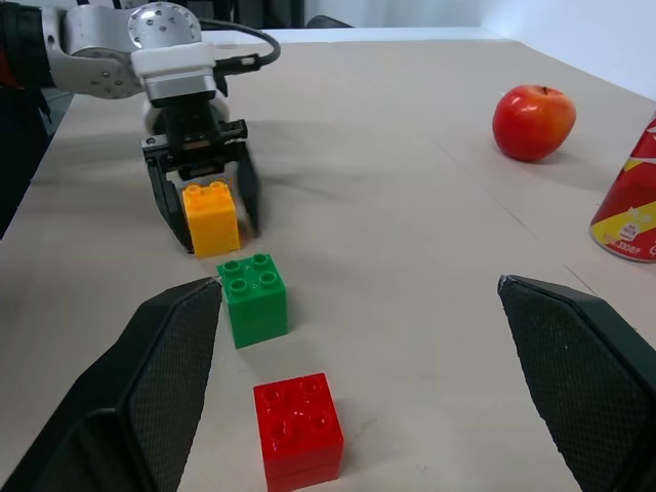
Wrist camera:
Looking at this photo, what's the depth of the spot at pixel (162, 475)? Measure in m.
about 0.065 m
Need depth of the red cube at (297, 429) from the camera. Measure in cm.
about 16.8 cm
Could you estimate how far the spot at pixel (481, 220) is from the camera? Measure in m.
about 0.345 m
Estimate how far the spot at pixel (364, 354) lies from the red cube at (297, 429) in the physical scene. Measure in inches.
about 3.1 in
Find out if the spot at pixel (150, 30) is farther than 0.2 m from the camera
yes
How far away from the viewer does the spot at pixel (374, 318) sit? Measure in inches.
about 10.1 in
